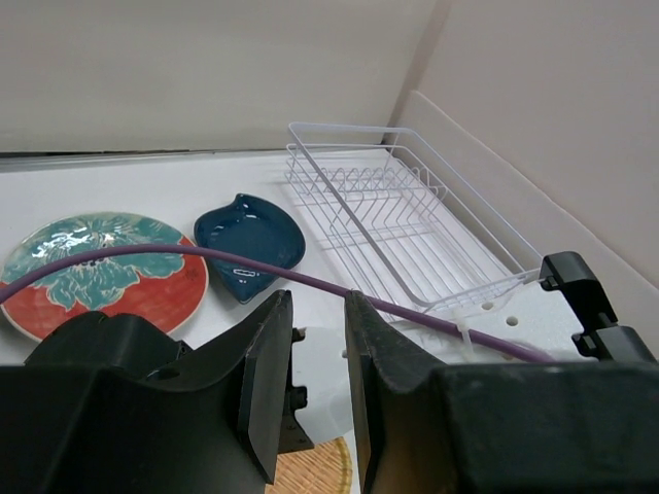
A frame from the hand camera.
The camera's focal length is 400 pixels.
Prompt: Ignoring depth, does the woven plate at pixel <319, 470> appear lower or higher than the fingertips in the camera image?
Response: Lower

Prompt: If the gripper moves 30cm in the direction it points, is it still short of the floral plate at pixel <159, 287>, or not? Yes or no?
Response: No

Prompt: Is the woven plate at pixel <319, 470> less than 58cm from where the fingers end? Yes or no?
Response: Yes

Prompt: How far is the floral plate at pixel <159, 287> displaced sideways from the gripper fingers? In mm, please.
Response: 206 to the left

